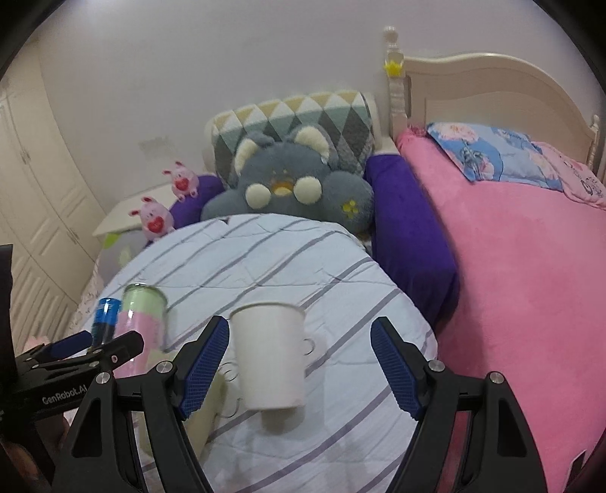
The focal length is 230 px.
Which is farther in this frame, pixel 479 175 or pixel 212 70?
pixel 212 70

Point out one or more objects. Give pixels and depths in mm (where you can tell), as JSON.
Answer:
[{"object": "purple cushion", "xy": [409, 235], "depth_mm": 487}, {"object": "pink bed", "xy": [530, 284]}, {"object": "white paper cup", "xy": [270, 360], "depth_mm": 166}]

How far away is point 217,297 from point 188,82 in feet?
3.670

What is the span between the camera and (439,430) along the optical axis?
0.044m

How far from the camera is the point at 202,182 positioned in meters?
0.862

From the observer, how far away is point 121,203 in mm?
1361

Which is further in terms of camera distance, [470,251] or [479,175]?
[479,175]

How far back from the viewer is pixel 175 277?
330mm

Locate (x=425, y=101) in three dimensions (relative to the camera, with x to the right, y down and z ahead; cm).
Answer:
(55.3, -68.9, 73.2)

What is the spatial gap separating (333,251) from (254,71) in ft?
3.173

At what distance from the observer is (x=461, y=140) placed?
63.7 cm

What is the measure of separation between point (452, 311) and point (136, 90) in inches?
64.94

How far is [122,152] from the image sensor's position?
1.080 meters

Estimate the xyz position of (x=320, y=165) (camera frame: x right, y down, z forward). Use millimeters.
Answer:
(75, -322, 752)

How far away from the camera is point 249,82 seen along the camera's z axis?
809mm

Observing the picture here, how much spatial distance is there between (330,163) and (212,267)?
1.984 feet

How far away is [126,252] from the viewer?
0.926 meters
